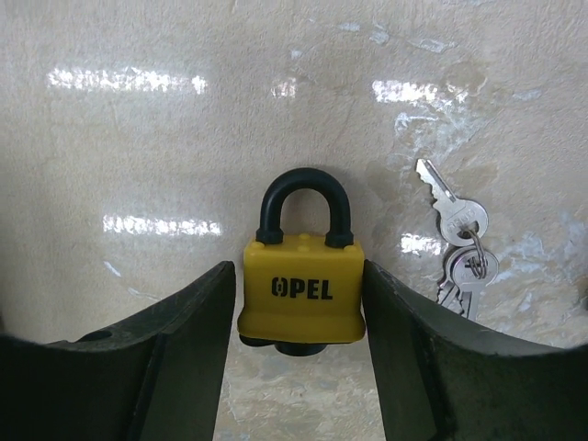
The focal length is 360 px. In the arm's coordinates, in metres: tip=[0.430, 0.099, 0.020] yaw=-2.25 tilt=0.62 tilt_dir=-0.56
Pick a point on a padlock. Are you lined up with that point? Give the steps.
Padlock: pixel (303, 277)
Where the gripper would land if lowered straight down: (297, 269)
Offset right in the image ≈ 0.004 m
Offset up in the image ≈ 0.006 m, after correcting for the viewing angle (in raw pixels, the point is below the landing spot)
Image right, in the arm's axes = (cos(yaw), sin(yaw)) = (cos(-2.25), sin(-2.25)) = (-0.628, -0.778)
Image up, in the arm's axes = (-sin(yaw), cos(yaw)) = (0.778, -0.628)
Move = offset right × image right + offset up × image up = 0.004 × (-0.628, -0.778) + 0.006 × (0.778, -0.628) = (0.002, -0.007) m
Target = tip + move = (0.430, 0.099) + (0.002, -0.007) = (0.432, 0.092) m
Distance to move = √(0.002² + (-0.007)²) = 0.007 m
Lined up (within 0.02 m)? 0.007 < 0.02, so yes
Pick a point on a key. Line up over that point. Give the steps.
Key: pixel (460, 213)
Where the gripper would land if lowered straight down: (297, 269)
Offset right in the image ≈ 0.064 m
Offset up in the image ≈ 0.024 m
Image right, in the arm's axes = (cos(yaw), sin(yaw)) = (cos(-2.25), sin(-2.25)) = (-0.628, -0.778)
Image up, in the arm's axes = (-sin(yaw), cos(yaw)) = (0.778, -0.628)
Move = offset right × image right + offset up × image up = 0.064 × (-0.628, -0.778) + 0.024 × (0.778, -0.628) = (-0.022, -0.065) m
Target = tip + move = (0.430, 0.099) + (-0.022, -0.065) = (0.408, 0.034) m
Distance to move = √((-0.022)² + (-0.065)²) = 0.069 m
Lined up before moving (within 0.02 m)? 0.069 ≥ 0.02, so no
